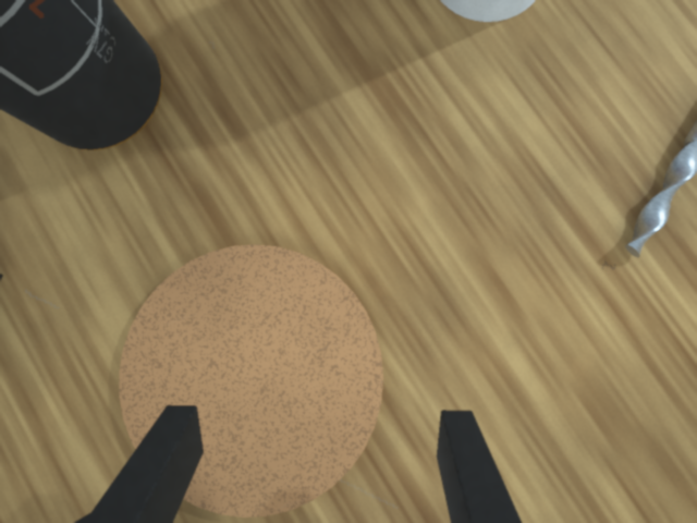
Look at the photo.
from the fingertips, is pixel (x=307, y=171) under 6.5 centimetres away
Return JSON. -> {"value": false}
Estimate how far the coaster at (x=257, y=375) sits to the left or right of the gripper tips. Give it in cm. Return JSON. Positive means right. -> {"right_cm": -2.5}
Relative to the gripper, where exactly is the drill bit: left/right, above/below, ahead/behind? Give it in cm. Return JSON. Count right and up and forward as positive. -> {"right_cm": 12.1, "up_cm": 5.4, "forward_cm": 6.0}
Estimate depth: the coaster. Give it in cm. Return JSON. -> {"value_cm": 15.9}
